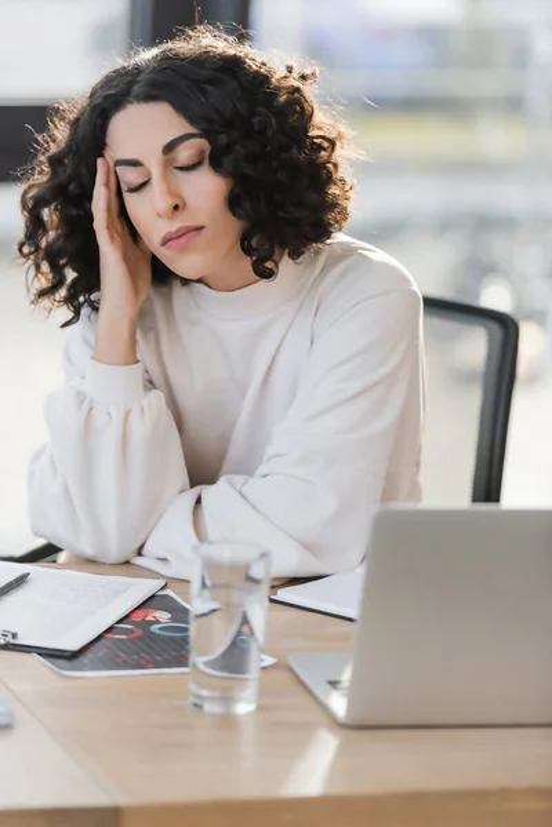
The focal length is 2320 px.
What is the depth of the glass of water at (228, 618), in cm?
201.3
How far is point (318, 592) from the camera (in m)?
2.374
